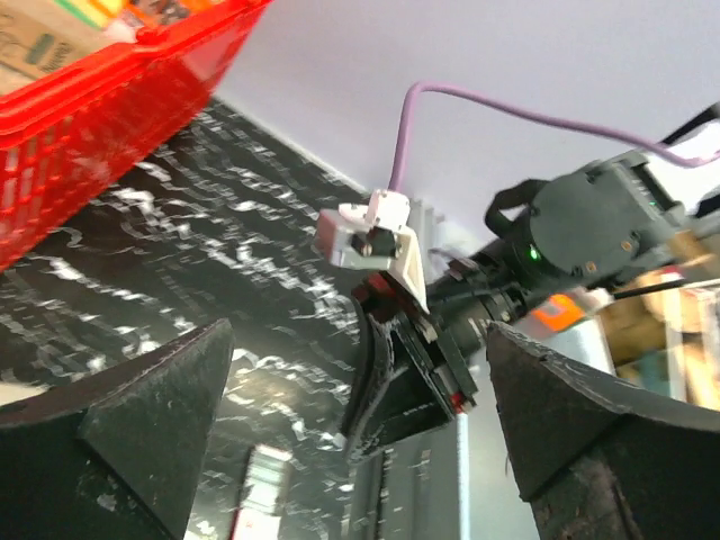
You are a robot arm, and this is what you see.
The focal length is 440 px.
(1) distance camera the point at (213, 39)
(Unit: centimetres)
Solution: 40.4 cm
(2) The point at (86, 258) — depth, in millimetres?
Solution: 439 mm
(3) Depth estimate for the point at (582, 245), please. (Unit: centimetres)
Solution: 21.9 cm
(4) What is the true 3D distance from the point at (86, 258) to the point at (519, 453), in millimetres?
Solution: 459 mm
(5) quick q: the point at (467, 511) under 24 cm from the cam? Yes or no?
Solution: no
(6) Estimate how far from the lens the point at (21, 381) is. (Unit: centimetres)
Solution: 35.7 cm
